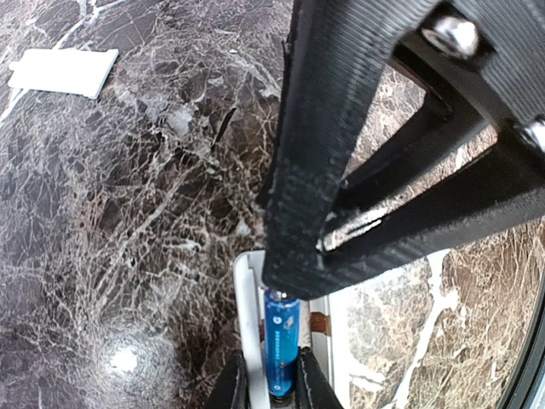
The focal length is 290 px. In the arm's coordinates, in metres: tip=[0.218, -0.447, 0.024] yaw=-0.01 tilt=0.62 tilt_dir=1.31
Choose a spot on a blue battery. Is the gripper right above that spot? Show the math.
Blue battery: pixel (283, 308)
Spot straight below the gripper: (266, 350)
Gap right in the image ≈ 0.000 m
Gap up in the image ≈ 0.022 m
Image right, in the arm's axes = (cos(yaw), sin(yaw)) = (cos(-0.01), sin(-0.01)) = (1.000, -0.010)
Image up, in the arm's axes = (-sin(yaw), cos(yaw)) = (0.010, 1.000)
Move = gap right × image right + gap up × image up = 0.000 × (1.000, -0.010) + 0.022 × (0.010, 1.000) = (0.000, 0.022) m
Goal = tip + move = (0.218, -0.447) + (0.000, 0.022) = (0.218, -0.425) m
Distance to move = √(0.000² + 0.022²) = 0.022 m
Lined up (within 0.02 m)? 0.022 ≥ 0.02, so no
